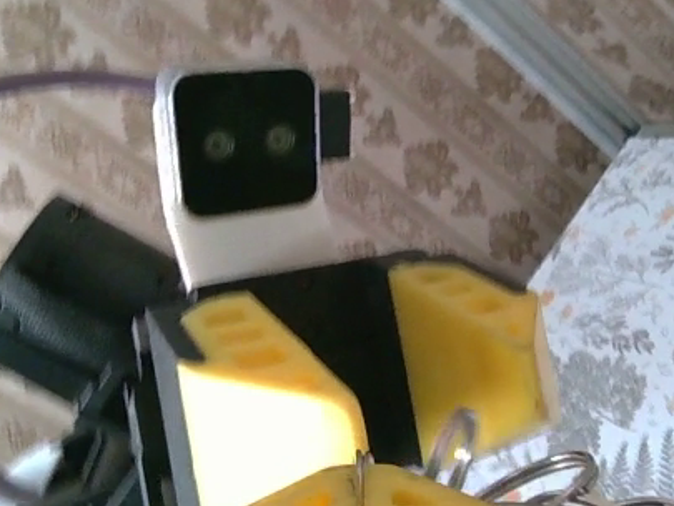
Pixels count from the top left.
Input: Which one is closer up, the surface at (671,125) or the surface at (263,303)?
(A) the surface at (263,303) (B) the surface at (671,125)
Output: A
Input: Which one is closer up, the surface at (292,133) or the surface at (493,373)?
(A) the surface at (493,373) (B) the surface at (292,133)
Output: A
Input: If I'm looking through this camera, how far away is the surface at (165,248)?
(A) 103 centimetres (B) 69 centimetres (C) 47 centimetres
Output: B
